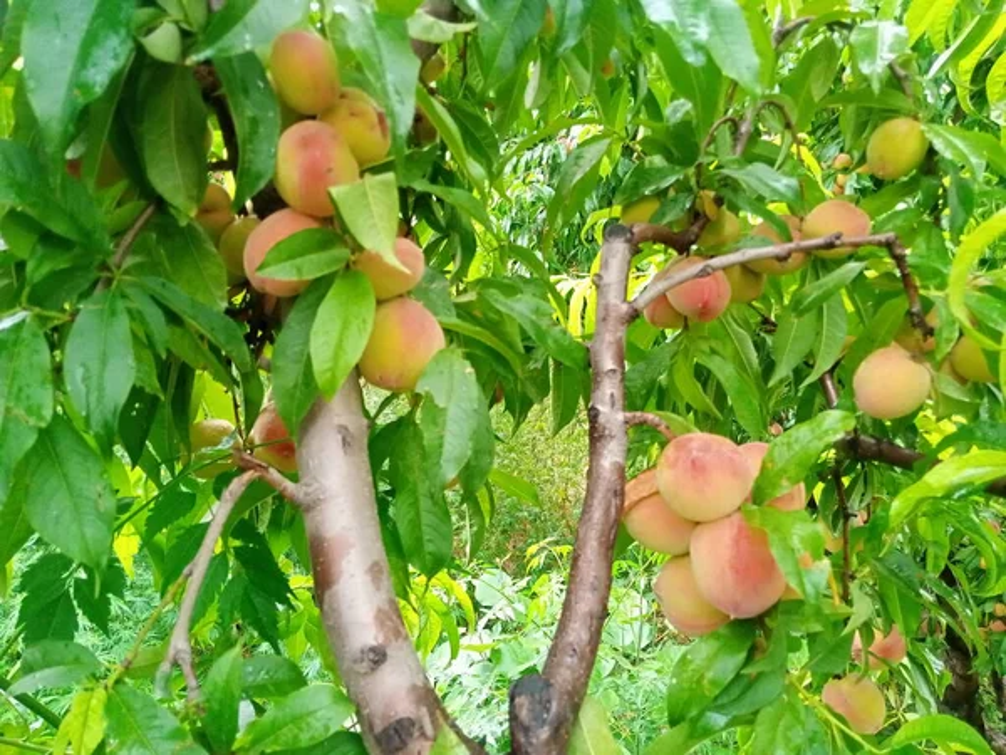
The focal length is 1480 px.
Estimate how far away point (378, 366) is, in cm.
99.1
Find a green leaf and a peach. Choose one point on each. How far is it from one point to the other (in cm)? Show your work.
Green leaf: pixel (101, 363), depth ~ 90.3 cm
Peach: pixel (736, 567), depth ~ 94.0 cm
Gap across the image ~ 41.4 cm
Depth gap = 94.0 - 90.3 = 3.7 cm
Distance = sqrt(gap across the image**2 + depth gap**2) = sqrt(41.4**2 + 3.7**2) = 41.6 cm
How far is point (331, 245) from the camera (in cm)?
96.2
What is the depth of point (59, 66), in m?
0.82
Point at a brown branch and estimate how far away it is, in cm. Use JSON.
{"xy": [596, 527], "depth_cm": 97.8}
